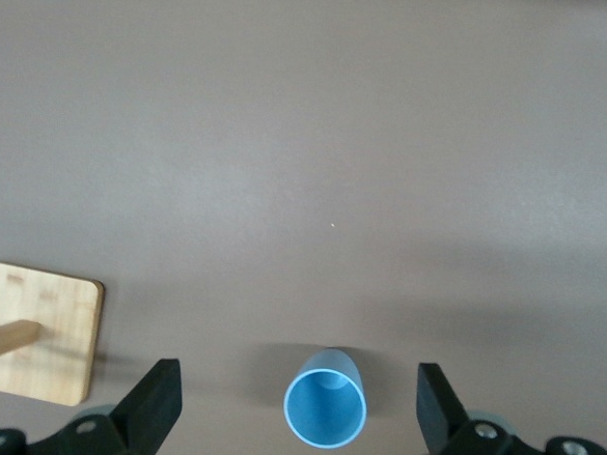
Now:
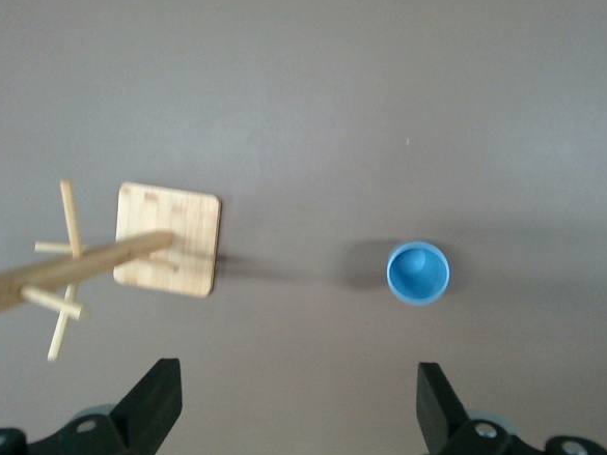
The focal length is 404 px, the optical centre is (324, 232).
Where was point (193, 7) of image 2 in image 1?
[82, 58]
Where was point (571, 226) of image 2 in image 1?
[530, 337]
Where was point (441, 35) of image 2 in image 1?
[373, 102]
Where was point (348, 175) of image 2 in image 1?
[257, 263]
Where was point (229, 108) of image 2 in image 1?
[119, 176]
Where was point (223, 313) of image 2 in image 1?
hidden
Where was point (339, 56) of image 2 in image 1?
[251, 121]
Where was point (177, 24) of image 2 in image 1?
[63, 75]
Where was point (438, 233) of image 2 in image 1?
[367, 339]
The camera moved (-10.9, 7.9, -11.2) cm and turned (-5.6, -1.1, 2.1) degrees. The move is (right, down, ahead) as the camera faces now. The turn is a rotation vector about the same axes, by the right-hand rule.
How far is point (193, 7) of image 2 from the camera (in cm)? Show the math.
Same point in image 1: (82, 58)
Lens distortion: small
Without the rotation = (82, 58) rotated by (5.6, 1.1, -2.1) degrees = (74, 21)
Shift in x = 74 − 193 = -119 px
Pixels from centre = 74 − 324 = -250 px
Depth = (focal length × move right − pixels from centre × move ahead) / shift = (404 × (-10.9) − (-250) × (-11.2)) / (-119) = (-4403.6 − 2800) / (-119) = -7203.6 / (-119) = 60.5 cm
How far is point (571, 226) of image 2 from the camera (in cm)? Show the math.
Same point in image 1: (530, 337)
Lens distortion: small
Without the rotation = (530, 337) rotated by (5.6, 1.1, -2.1) degrees = (539, 289)
Shift in y = 289 − 226 = 63 px
Pixels from centre = 289 − 232 = 57 px
Depth = (focal length × move down − pixels from centre × move ahead) / shift = (404 × 7.9 − 57 × (-11.2)) / 63 = (3191.6 − (-638.4)) / 63 = 3830 / 63 = 60.8 cm
